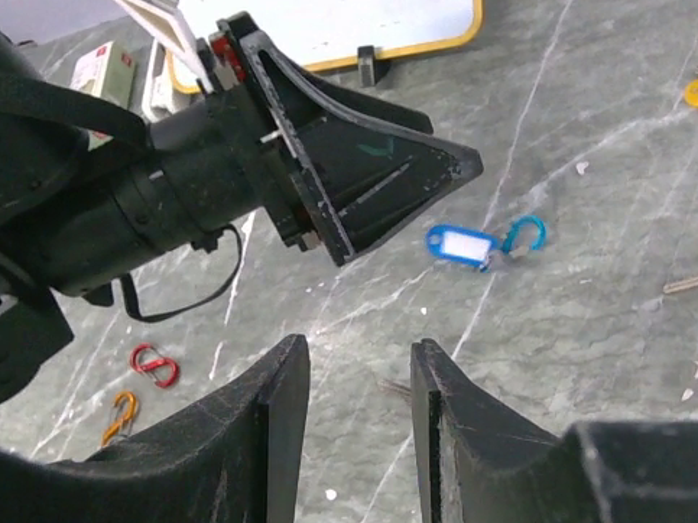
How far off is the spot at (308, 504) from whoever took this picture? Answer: About 356 millimetres
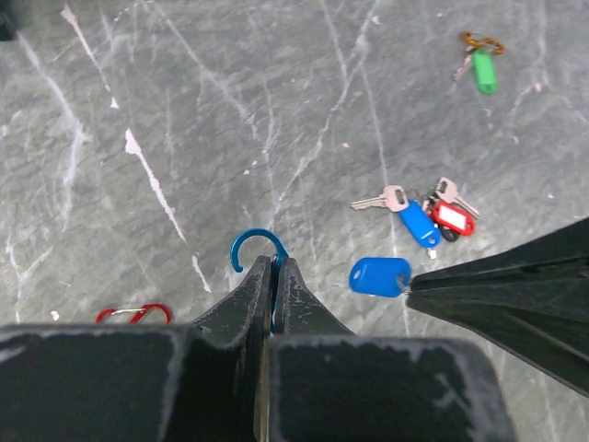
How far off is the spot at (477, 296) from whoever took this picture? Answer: About 132 millimetres
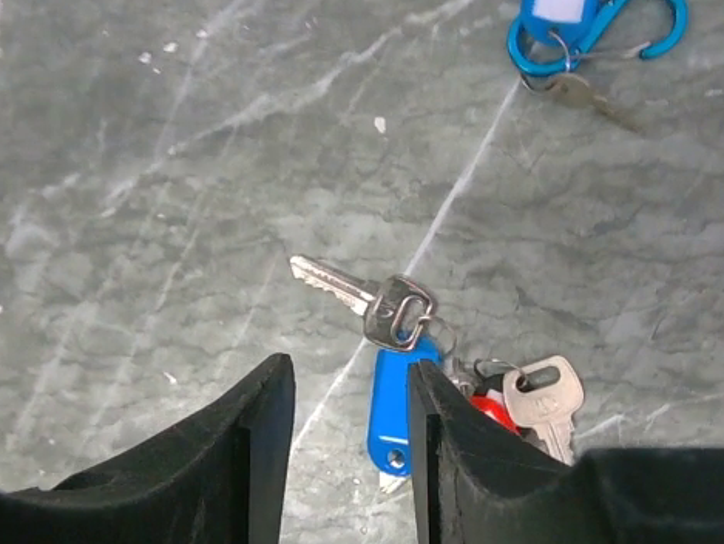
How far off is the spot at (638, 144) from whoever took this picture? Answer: About 187 millimetres
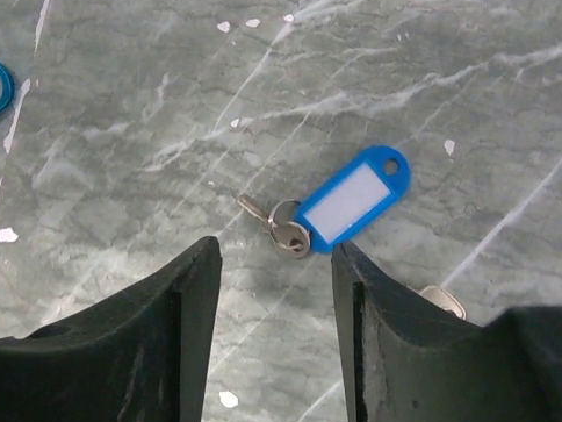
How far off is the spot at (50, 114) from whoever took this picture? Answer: About 179 millimetres
